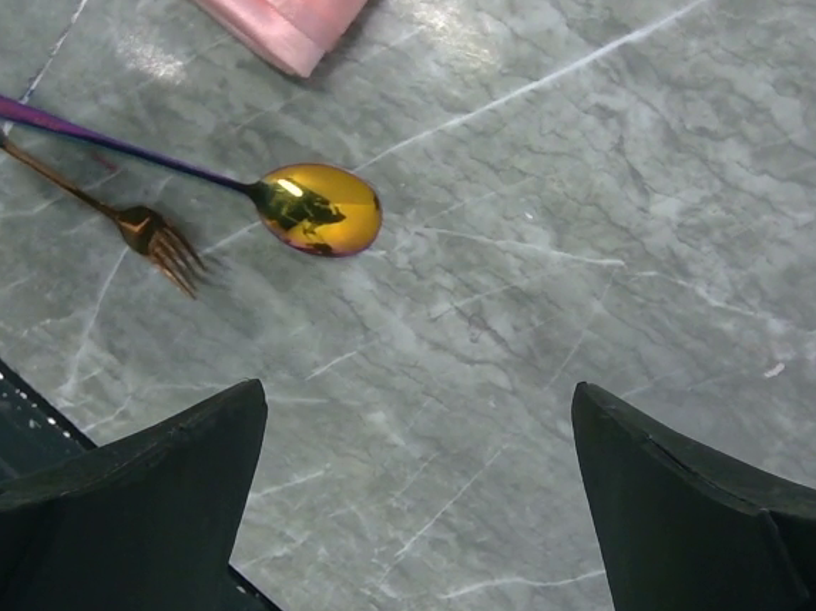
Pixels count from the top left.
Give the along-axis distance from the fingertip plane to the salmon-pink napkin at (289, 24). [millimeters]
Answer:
Approx. 149 mm.
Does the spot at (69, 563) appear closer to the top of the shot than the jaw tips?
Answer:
No.
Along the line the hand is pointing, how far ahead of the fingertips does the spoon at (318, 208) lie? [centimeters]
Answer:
11.3 cm.
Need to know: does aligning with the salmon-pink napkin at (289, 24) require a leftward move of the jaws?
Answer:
yes
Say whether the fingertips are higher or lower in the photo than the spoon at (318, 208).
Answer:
In the photo, the fingertips appear lower than the spoon at (318, 208).
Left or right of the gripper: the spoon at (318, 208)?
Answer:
The answer is left.
